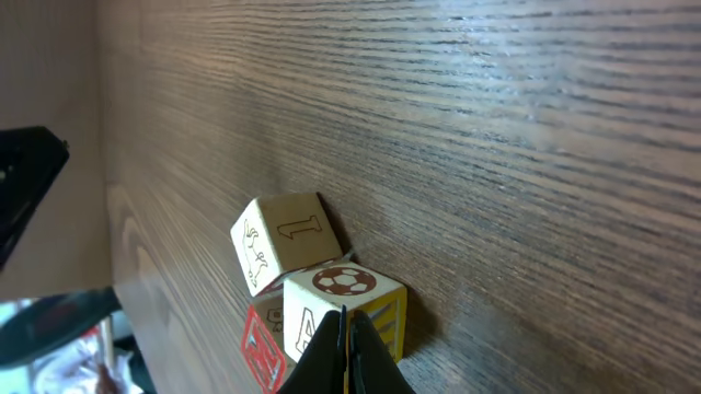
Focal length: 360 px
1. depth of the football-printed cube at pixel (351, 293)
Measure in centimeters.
11.0 centimeters
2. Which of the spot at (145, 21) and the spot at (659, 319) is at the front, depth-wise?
The spot at (659, 319)
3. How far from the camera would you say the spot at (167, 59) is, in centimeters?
26.7 centimeters
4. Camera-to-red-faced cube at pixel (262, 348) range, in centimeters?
13.8 centimeters
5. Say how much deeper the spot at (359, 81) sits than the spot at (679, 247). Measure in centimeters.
5.3 centimeters
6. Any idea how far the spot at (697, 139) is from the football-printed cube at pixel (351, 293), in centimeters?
8.7 centimeters
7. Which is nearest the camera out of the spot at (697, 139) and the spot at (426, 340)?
The spot at (697, 139)
